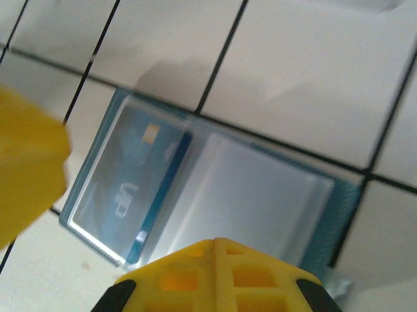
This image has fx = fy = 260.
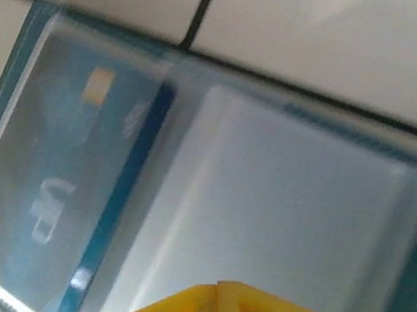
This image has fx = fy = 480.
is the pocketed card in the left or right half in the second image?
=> left
